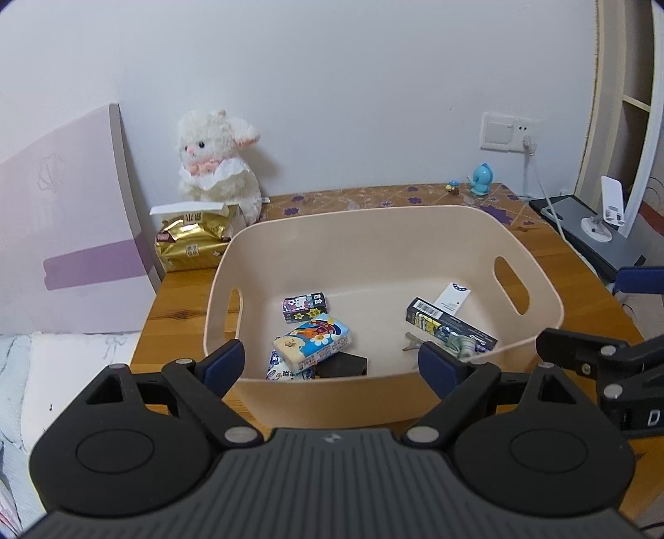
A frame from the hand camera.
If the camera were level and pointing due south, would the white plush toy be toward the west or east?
East

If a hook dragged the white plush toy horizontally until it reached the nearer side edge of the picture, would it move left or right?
Left

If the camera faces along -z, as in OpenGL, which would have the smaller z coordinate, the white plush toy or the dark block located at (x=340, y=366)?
The white plush toy

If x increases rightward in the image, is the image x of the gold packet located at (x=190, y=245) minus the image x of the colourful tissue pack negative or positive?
Negative

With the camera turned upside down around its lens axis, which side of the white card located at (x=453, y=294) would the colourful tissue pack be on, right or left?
Right

